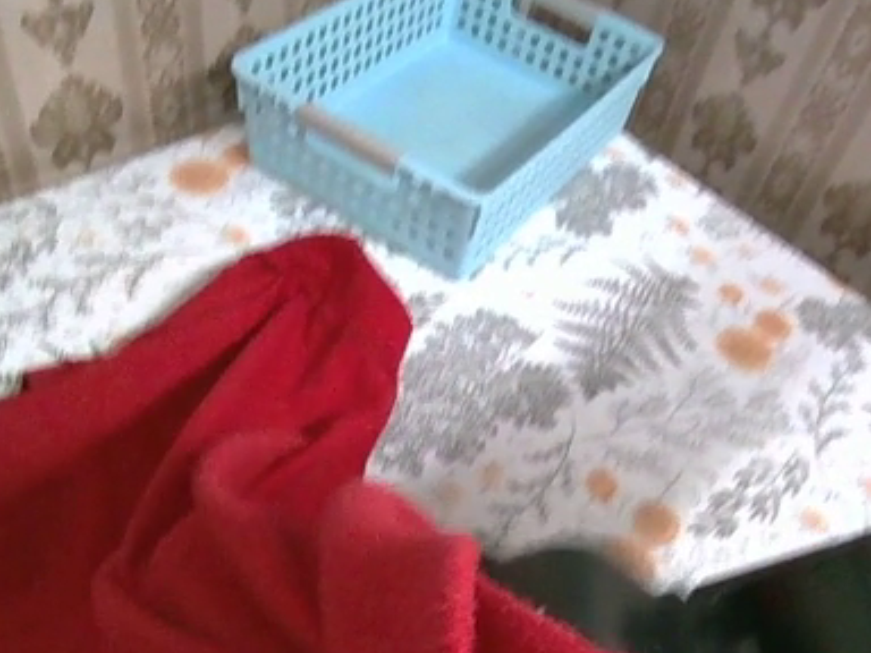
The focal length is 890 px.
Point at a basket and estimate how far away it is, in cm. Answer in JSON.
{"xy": [427, 103], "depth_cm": 73.6}
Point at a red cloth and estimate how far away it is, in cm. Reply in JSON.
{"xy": [139, 583], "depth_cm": 40.9}
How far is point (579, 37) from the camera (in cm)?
75.1
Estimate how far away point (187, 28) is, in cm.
62.7
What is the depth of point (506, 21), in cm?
77.6
